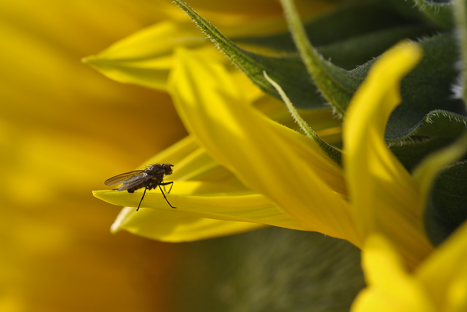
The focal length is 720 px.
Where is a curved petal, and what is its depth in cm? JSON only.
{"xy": [378, 163], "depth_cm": 7.9}
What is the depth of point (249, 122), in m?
0.078
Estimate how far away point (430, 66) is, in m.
0.098
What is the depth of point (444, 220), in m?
0.089
